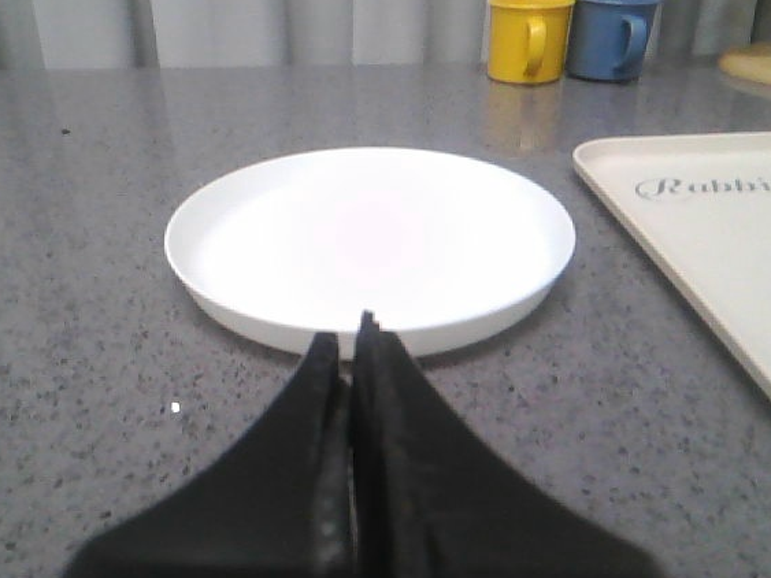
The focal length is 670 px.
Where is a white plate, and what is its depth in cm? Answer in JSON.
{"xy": [370, 237], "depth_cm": 33.4}
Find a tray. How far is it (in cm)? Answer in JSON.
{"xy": [742, 269], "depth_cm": 29.2}
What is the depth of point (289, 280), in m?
0.295
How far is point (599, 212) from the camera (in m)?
0.357
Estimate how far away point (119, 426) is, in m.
0.216
